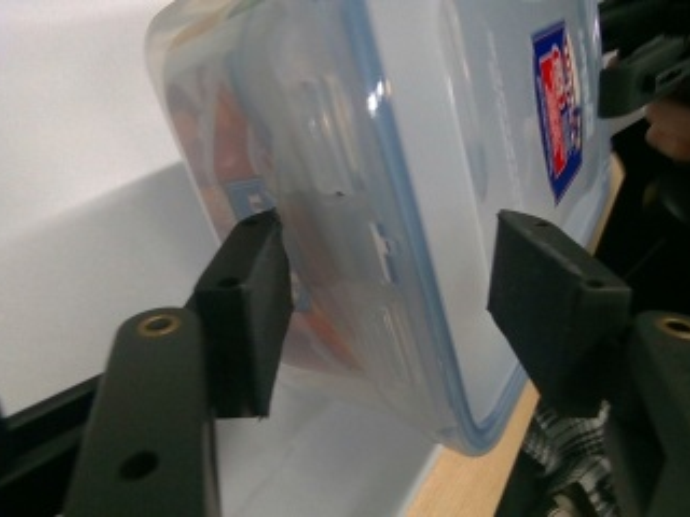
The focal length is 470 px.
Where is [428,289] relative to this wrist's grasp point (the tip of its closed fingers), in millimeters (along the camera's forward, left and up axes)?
(-12, -4, -5)

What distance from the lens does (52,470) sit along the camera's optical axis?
64 millimetres

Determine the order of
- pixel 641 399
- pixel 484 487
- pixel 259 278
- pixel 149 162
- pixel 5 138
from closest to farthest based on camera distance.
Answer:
1. pixel 641 399
2. pixel 259 278
3. pixel 5 138
4. pixel 149 162
5. pixel 484 487

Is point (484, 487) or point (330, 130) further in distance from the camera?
point (484, 487)

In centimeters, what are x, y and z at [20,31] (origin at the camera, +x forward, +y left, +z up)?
(15.2, 10.4, 7.3)

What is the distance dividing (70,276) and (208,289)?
7.3 cm

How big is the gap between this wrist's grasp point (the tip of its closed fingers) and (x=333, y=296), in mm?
18

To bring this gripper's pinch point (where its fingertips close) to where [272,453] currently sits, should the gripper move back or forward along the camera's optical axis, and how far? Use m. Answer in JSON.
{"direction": "forward", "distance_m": 0.030}

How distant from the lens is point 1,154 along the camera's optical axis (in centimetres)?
13.3

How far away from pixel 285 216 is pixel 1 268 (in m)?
0.076

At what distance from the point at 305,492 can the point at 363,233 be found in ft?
0.290

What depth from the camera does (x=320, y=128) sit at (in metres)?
0.093

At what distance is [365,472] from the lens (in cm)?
15.6

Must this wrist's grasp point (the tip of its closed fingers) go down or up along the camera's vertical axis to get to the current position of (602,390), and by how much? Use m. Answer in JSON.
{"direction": "down", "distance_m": 0.021}

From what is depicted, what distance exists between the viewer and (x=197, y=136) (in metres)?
0.120

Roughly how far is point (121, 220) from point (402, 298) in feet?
0.307

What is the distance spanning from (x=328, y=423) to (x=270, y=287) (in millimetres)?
79

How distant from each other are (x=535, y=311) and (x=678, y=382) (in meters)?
0.031

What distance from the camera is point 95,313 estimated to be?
130mm

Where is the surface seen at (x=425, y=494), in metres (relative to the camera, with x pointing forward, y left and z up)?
(0.176, -0.031, -0.090)

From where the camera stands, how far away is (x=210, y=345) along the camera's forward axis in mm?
80

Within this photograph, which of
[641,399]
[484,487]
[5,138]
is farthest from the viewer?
[484,487]

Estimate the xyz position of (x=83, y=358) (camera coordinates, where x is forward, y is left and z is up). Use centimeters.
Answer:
(12.3, 6.8, -2.6)

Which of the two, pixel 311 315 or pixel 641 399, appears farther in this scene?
pixel 311 315

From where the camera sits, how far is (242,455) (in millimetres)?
135

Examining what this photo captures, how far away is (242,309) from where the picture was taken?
0.079 m

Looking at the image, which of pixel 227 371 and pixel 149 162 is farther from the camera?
pixel 149 162
